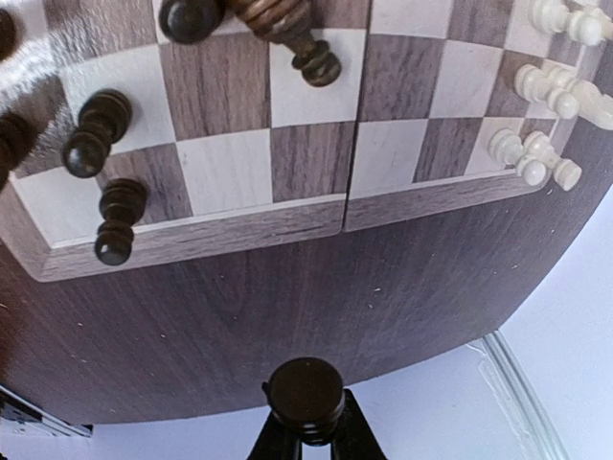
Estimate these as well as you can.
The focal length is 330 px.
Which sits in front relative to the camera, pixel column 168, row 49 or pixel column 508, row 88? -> The nearer one is pixel column 168, row 49.
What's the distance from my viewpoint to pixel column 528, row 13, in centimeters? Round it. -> Somewhere near 9 cm.
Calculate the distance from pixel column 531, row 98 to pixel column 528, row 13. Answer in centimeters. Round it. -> That's roughly 3 cm.
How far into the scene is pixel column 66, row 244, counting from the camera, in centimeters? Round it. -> Somewhere near 10 cm.
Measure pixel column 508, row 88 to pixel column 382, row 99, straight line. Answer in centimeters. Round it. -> That's roughly 6 cm.
